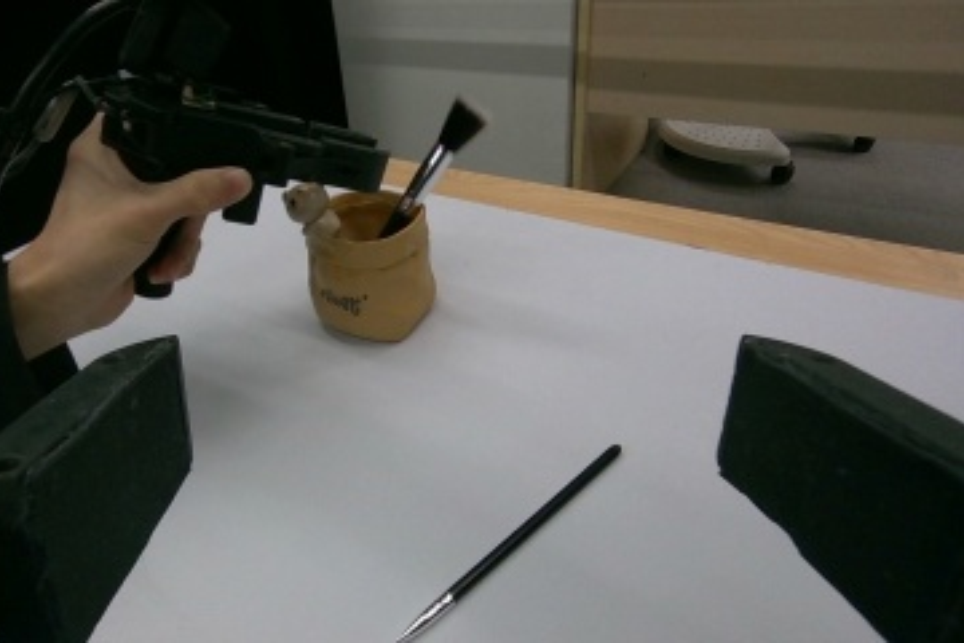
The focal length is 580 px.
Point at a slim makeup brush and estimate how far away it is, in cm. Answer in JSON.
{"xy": [467, 119], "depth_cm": 33.2}
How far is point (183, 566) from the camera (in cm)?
26.9
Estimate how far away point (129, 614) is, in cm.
25.4
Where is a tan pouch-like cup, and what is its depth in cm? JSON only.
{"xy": [370, 282], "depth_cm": 35.2}
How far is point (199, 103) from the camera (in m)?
0.278
